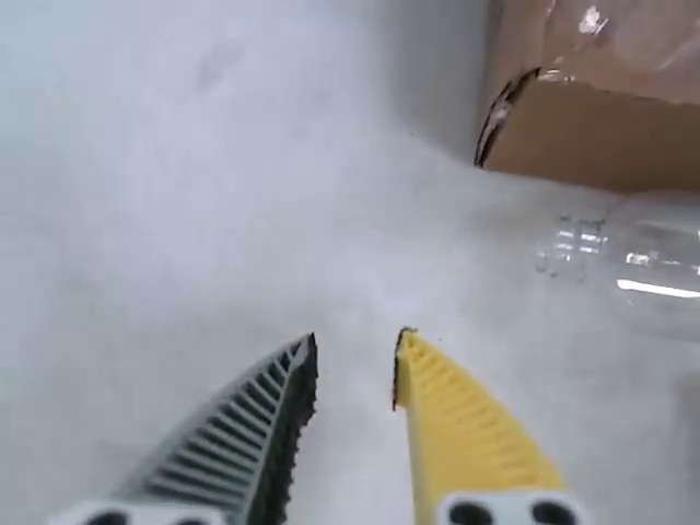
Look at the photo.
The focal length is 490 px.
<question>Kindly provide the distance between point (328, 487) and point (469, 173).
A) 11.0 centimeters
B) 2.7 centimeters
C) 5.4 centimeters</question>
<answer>A) 11.0 centimeters</answer>
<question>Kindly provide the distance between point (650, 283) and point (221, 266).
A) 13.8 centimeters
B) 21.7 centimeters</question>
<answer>A) 13.8 centimeters</answer>
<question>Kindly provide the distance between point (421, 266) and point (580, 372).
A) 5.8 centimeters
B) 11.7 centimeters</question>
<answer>A) 5.8 centimeters</answer>
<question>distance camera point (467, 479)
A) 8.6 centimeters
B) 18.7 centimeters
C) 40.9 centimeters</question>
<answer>A) 8.6 centimeters</answer>
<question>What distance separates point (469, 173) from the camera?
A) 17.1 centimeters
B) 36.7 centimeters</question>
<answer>A) 17.1 centimeters</answer>
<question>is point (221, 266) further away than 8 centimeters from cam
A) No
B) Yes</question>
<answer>B) Yes</answer>
